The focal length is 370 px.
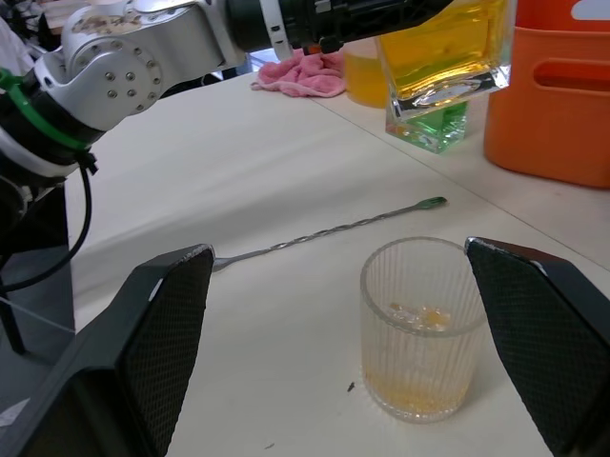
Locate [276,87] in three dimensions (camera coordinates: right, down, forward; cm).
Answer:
(-5.2, -24.1, 66.4)

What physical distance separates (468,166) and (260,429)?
35.6 cm

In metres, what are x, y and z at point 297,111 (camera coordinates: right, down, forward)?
(-0.013, -0.177, 0.597)

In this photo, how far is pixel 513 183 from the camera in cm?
40.0

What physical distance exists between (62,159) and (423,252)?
257mm

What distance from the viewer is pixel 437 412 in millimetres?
222

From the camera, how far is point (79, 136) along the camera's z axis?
0.260 metres

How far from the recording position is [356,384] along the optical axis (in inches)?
9.83

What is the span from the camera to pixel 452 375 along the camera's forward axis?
197mm

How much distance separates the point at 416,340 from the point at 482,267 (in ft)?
0.299

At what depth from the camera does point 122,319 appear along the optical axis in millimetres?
62

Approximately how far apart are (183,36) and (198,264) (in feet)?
0.678

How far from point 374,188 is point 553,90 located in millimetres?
187

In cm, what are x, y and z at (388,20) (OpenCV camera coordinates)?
(4.9, -12.2, 22.5)

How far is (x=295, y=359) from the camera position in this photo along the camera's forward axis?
26.6 centimetres

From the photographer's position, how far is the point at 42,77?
0.782 ft

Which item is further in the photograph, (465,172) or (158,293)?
(465,172)

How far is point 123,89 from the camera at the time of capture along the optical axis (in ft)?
0.799

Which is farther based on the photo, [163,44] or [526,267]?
[163,44]

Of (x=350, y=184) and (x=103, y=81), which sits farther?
(x=350, y=184)

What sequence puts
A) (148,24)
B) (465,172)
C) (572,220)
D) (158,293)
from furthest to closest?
(465,172) > (572,220) > (148,24) > (158,293)

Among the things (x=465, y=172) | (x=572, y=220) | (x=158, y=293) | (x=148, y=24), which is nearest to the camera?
(x=158, y=293)

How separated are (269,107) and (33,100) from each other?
411 mm
